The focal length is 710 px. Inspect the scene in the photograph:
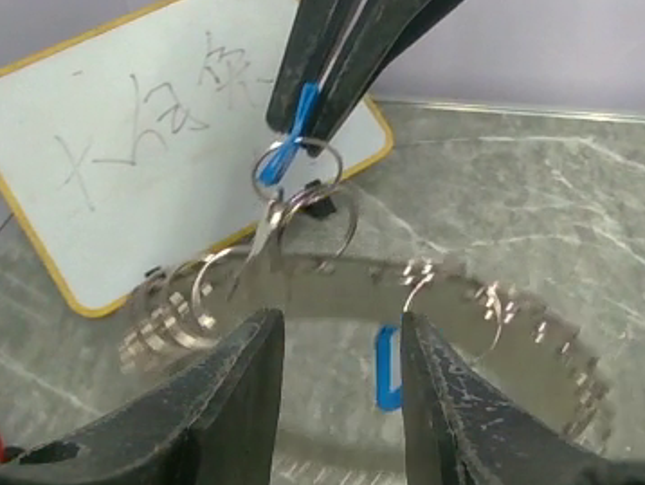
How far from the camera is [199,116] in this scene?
59.5 centimetres

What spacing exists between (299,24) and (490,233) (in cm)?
45.1

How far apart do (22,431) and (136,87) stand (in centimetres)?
28.0

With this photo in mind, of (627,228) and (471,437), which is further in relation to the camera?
(627,228)

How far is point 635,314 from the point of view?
19.48 inches

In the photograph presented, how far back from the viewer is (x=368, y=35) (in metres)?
0.140

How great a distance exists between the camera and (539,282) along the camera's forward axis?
1.730 feet

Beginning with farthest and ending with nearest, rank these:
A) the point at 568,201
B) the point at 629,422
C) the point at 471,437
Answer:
the point at 568,201
the point at 629,422
the point at 471,437

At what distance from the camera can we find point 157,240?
562mm

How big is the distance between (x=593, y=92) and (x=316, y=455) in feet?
1.514

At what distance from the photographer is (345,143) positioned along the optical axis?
0.613m

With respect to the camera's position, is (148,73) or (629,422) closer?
(629,422)

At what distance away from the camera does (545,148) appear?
627 mm

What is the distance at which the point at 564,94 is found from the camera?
0.704 meters

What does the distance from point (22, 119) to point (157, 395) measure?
0.524 m

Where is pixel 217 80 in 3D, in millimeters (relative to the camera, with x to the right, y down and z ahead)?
(-88, -137, 605)

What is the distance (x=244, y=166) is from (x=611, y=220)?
304mm

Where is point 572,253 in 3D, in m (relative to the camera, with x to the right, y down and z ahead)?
(0.196, 0.009, 0.541)

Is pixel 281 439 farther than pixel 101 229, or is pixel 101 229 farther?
pixel 101 229

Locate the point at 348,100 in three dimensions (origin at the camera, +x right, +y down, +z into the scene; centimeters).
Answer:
(0.6, -3.0, 15.2)

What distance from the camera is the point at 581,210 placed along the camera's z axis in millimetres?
571

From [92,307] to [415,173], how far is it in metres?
0.292

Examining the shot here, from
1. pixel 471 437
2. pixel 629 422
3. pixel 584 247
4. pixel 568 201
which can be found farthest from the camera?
pixel 568 201
